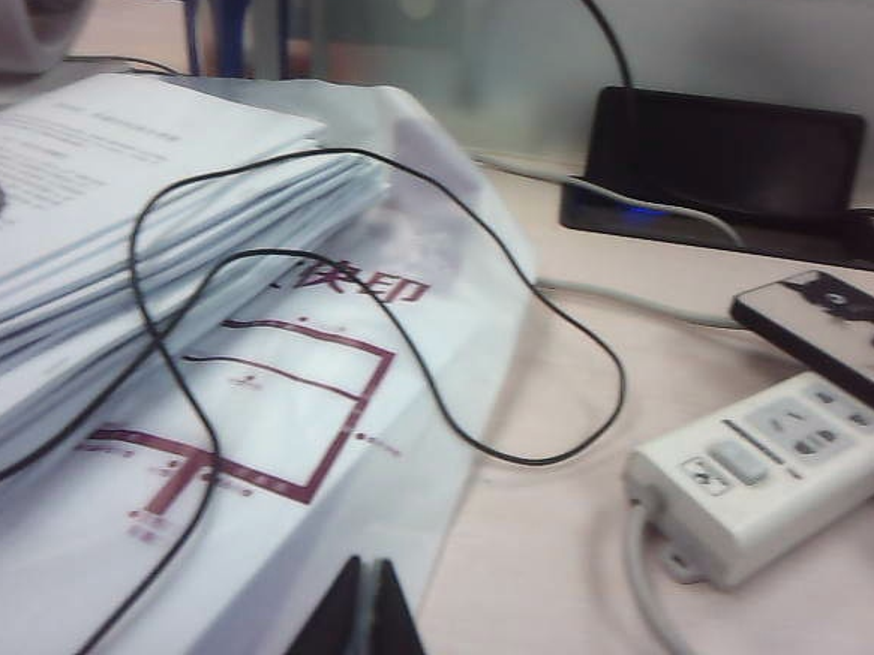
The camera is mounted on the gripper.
How far is the grey button near (739, 460) from my fingertips? I need it in cm. Round it. Tell me briefly.
=> approx 23 centimetres
